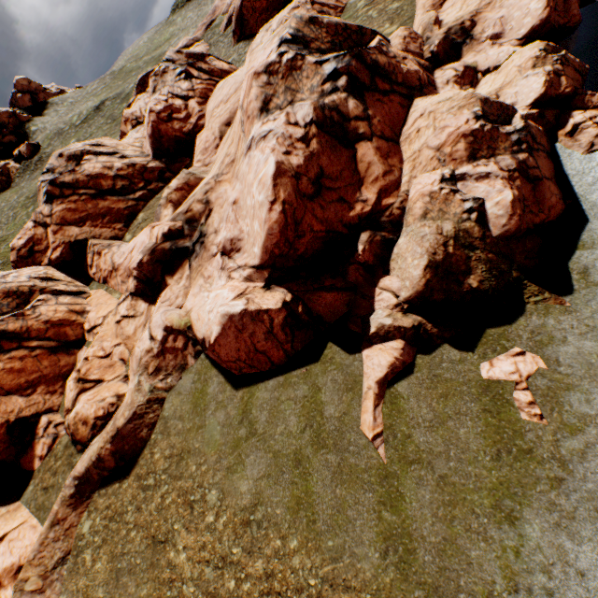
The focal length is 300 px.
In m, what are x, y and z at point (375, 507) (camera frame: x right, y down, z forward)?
(2.37, 6.50, 9.31)

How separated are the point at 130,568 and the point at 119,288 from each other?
59.4 feet

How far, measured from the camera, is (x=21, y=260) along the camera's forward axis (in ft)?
91.2

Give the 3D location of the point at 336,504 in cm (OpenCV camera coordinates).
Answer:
(125, 675, 984)

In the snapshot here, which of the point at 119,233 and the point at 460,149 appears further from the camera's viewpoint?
the point at 119,233

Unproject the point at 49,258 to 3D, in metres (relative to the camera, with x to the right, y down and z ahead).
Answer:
(-22.82, -3.71, 27.30)

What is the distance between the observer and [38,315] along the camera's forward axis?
70.9ft

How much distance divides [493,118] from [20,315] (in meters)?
29.8

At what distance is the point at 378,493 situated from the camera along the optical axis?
30.9 feet

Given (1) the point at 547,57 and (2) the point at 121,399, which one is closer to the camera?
(1) the point at 547,57

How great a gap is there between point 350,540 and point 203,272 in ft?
47.0

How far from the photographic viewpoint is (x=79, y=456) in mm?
16719

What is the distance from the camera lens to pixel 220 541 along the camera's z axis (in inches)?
436

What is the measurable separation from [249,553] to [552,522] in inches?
363

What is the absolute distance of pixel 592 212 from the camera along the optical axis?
10.6 metres

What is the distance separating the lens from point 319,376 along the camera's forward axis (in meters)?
12.2

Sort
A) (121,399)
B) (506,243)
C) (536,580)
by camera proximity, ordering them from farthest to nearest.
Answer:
(121,399) → (506,243) → (536,580)

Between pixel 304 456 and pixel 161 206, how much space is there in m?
19.9

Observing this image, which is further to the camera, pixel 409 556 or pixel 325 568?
pixel 325 568

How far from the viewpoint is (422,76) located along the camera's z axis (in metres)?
15.2

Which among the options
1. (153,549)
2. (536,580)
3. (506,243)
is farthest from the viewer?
(153,549)

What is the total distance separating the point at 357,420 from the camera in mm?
10688

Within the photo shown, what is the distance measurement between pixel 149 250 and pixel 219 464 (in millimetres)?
13689
